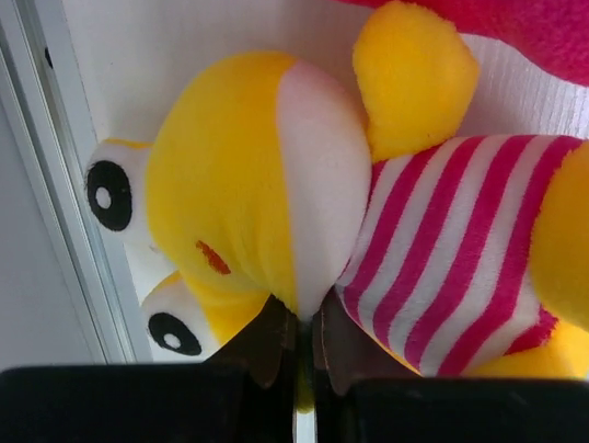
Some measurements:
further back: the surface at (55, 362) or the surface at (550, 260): the surface at (55, 362)
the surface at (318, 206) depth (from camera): 111 mm
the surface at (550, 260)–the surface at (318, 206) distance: 57 mm
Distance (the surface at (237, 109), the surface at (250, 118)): 5 mm
